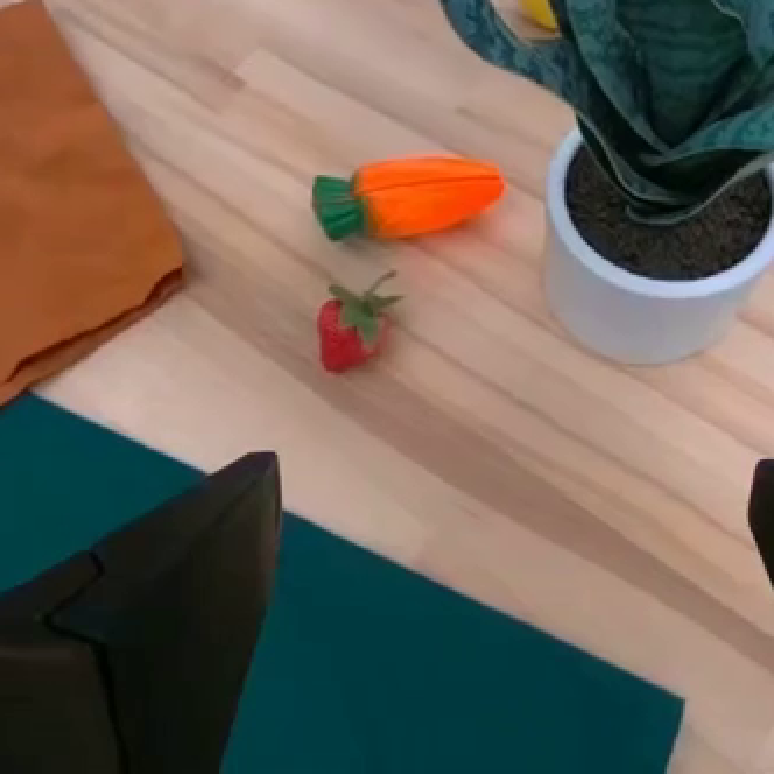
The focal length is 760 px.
Would someone who claims the potted plant lies left of the image centre be mistaken?
=> yes
If a left-to-right scan line sweeps across the photo, does it pass the gripper after or before the small red strawberry located at 353,315?
=> after
Relative to the potted plant, is steering to the left a move away from or toward it?
=> away from
Suppose the small red strawberry located at 353,315 is slid to the left in the camera's view while the gripper stays still. Relative to the gripper, is the small red strawberry located at 353,315 moving toward it or away from it?
=> away from it
